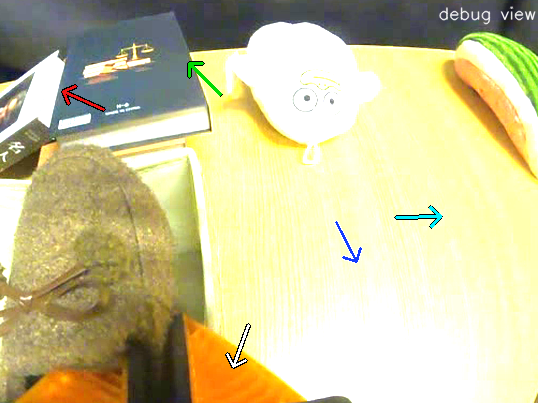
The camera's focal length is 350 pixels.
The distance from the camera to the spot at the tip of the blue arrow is 374 mm.
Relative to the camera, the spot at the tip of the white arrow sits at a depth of 106 mm.
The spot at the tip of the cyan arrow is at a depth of 409 mm.
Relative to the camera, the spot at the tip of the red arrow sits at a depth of 351 mm.
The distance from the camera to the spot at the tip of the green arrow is 376 mm.
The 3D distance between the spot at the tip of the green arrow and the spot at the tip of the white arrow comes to 375 mm.
